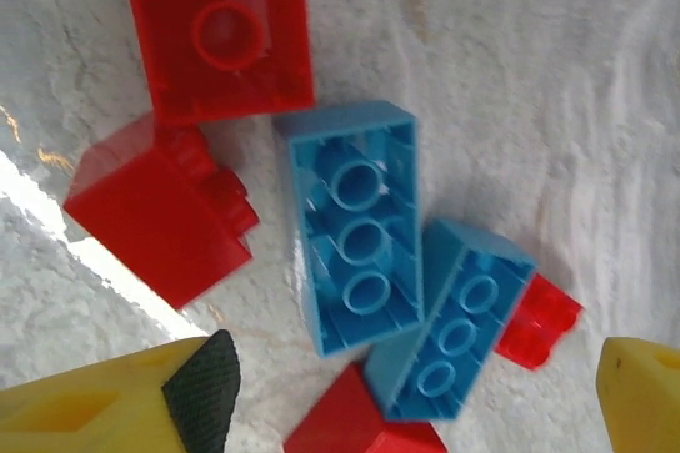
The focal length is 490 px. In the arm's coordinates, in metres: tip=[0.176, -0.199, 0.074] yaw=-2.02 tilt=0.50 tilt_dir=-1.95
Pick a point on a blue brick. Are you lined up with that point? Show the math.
Blue brick: at (348, 155)
Spot straight below the gripper: (334, 257)
Gap right in the picture ≈ 0.005 m
Gap up in the picture ≈ 0.028 m
Picture right, in the arm's axes = (cos(yaw), sin(yaw)) = (cos(-2.02), sin(-2.02)) = (-0.434, -0.901)
Picture up, in the arm's axes = (-sin(yaw), cos(yaw)) = (0.901, -0.434)
Move = gap right · picture right + gap up · picture up = 0.005 · (-0.434, -0.901) + 0.028 · (0.901, -0.434) = (0.023, -0.017) m
Target = tip + move = (0.176, -0.199) + (0.023, -0.017) = (0.199, -0.216) m
Length of the move = √(0.023² + (-0.017)²) = 0.029 m
Lined up (within 0.02 m)? 0.029 ≥ 0.02, so no
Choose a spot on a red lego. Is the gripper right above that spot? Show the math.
Red lego: at (220, 14)
Spot straight below the gripper: (334, 257)
Gap right in the picture ≈ -0.019 m
Gap up in the picture ≈ 0.062 m
Picture right, in the arm's axes = (cos(yaw), sin(yaw)) = (cos(-2.02), sin(-2.02)) = (-0.434, -0.901)
Picture up, in the arm's axes = (-sin(yaw), cos(yaw)) = (0.901, -0.434)
Move = gap right · picture right + gap up · picture up = -0.019 · (-0.434, -0.901) + 0.062 · (0.901, -0.434) = (0.064, -0.010) m
Target = tip + move = (0.176, -0.199) + (0.064, -0.010) = (0.240, -0.209) m
Length of the move = √(0.064² + (-0.010)²) = 0.065 m
Lined up (within 0.02 m)? 0.065 ≥ 0.02, so no
